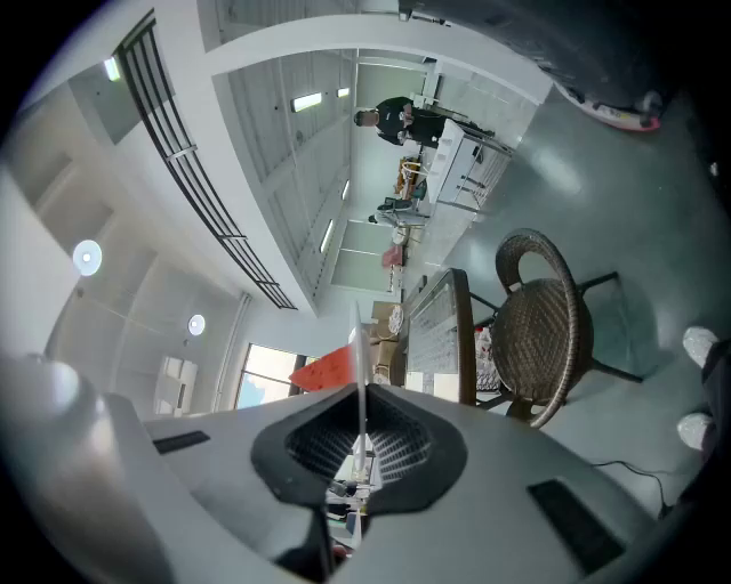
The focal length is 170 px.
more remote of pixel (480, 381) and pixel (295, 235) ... pixel (295, 235)
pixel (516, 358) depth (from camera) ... 0.49 metres
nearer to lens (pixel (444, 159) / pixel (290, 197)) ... pixel (444, 159)
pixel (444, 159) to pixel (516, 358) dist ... 1.50 metres
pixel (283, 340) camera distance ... 4.60 metres
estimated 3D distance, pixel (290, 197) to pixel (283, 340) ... 3.70 metres
